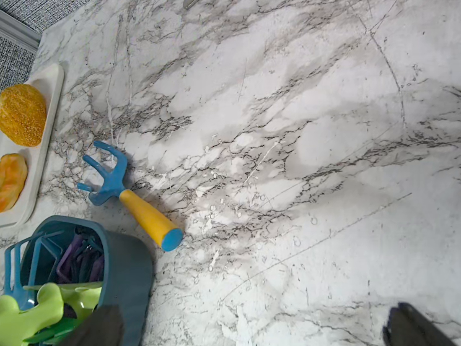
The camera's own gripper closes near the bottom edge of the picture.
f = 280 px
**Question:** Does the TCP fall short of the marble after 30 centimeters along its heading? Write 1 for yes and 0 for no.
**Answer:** 0

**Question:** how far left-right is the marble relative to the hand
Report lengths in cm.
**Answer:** 11.1 right

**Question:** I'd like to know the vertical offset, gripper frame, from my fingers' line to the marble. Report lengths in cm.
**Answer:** 1.1 up

